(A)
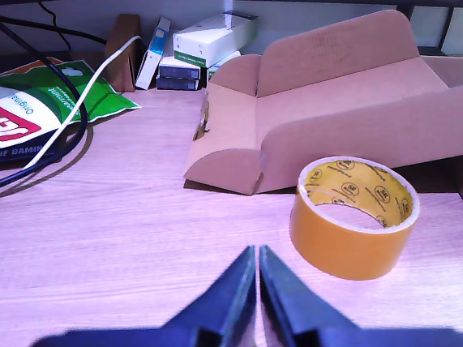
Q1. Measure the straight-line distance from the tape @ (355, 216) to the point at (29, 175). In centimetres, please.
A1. 29.5

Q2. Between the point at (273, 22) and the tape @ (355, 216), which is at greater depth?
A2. point at (273, 22)

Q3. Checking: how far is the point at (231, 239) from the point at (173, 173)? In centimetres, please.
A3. 10.0

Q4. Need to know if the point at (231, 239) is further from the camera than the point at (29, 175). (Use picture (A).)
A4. No.

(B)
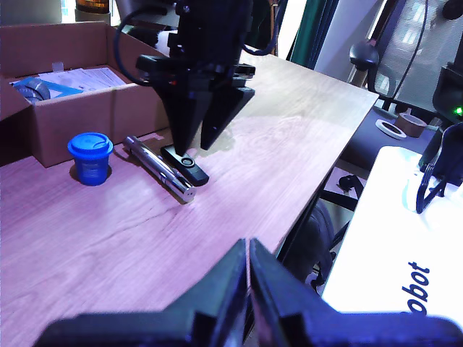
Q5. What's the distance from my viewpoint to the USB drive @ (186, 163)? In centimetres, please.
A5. 35.7

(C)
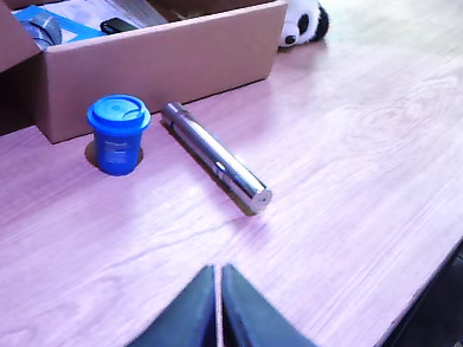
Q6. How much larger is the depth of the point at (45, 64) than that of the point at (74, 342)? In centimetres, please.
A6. 6.9

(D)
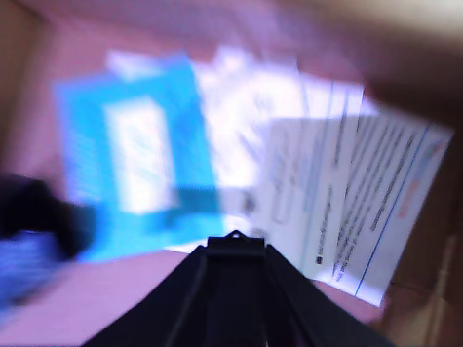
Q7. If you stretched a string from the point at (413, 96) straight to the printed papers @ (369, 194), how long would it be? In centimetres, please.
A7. 4.8

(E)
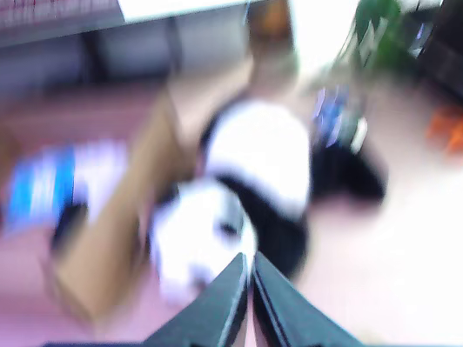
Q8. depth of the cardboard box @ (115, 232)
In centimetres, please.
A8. 27.8

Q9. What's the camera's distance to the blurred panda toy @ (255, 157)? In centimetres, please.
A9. 27.8

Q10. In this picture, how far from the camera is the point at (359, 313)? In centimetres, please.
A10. 23.6

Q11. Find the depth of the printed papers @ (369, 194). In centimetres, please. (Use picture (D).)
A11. 19.5

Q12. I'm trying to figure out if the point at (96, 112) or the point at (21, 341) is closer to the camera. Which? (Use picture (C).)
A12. point at (21, 341)

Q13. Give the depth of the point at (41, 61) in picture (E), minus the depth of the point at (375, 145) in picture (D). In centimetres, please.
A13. 36.2

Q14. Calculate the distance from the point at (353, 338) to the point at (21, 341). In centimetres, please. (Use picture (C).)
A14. 15.6

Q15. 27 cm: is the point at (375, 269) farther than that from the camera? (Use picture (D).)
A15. No.

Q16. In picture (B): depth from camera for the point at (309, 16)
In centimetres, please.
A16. 157.6

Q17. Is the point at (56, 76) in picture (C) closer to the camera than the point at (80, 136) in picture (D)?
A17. No.

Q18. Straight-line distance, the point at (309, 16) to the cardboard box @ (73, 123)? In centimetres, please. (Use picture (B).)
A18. 154.0

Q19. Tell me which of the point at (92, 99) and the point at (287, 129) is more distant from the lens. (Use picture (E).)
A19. point at (92, 99)

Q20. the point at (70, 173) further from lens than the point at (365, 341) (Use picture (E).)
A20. Yes.

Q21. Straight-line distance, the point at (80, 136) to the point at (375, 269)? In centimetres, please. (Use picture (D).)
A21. 14.7

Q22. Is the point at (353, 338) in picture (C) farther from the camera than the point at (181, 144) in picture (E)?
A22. No.

